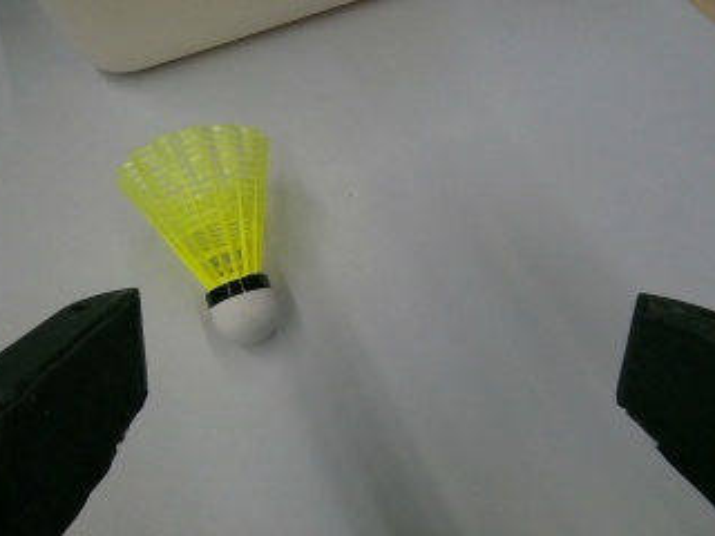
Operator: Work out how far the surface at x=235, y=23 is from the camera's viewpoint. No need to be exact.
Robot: About 0.27 m.
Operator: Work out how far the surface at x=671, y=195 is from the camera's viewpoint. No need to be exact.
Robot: About 0.24 m.
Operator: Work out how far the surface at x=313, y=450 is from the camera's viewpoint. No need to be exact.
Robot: About 0.18 m.
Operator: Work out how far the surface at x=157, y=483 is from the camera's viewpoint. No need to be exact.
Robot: About 0.18 m.
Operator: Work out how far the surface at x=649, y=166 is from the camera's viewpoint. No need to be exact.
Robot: About 0.24 m.
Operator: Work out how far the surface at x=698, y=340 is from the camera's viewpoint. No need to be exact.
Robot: About 0.07 m.
